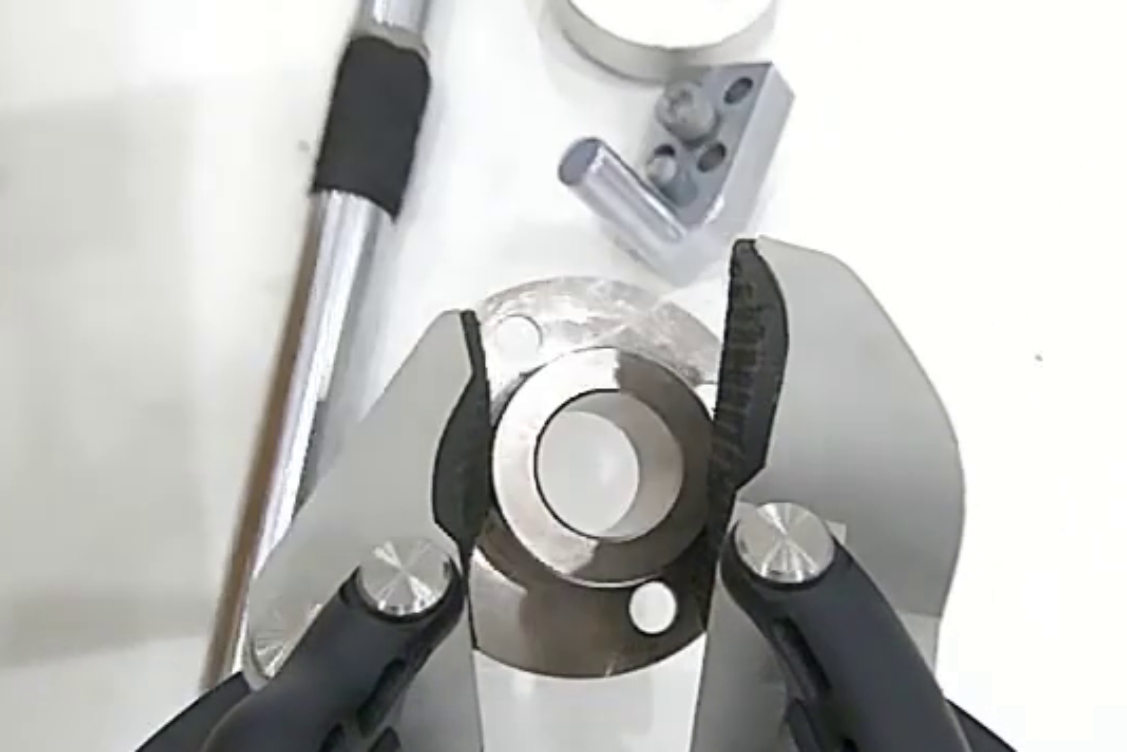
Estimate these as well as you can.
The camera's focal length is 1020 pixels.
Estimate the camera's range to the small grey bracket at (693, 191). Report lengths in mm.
Estimated at 187 millimetres.
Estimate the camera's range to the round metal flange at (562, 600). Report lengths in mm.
Estimated at 114 millimetres.
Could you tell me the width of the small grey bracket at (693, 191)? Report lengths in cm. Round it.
Roughly 3 centimetres.
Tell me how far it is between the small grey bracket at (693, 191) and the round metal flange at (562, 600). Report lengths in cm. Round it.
My estimate is 9 centimetres.
